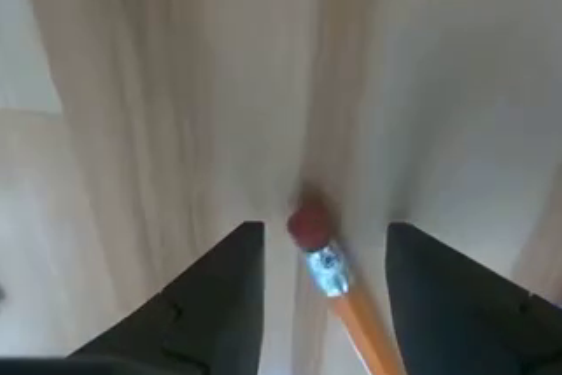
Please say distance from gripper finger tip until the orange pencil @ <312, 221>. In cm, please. 0.5
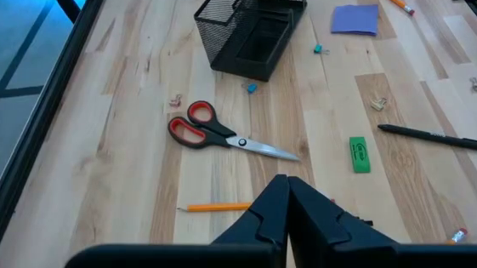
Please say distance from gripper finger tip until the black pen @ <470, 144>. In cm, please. 34.0
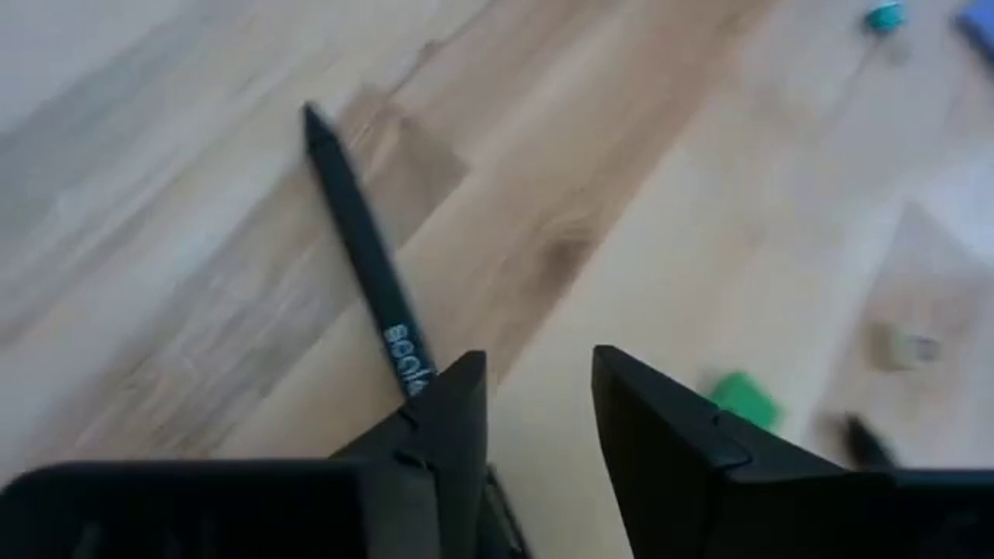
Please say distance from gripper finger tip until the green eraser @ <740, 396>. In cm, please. 7.1
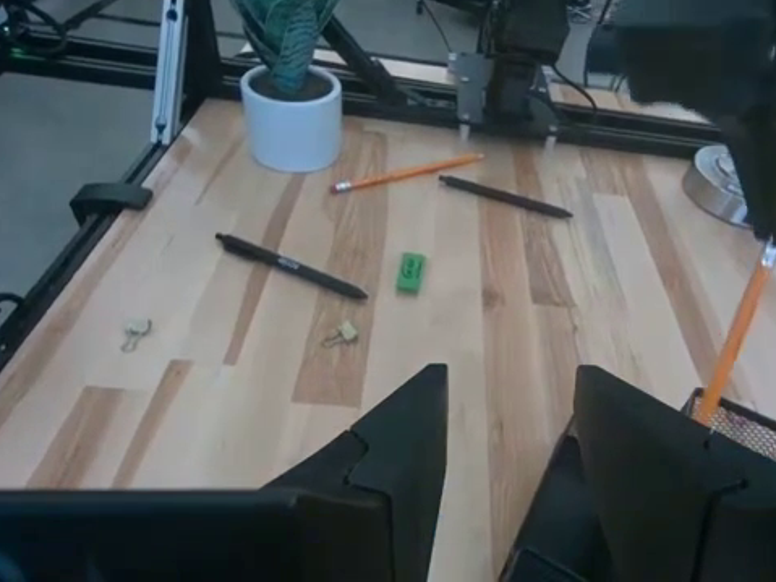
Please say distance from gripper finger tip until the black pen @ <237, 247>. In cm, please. 39.2
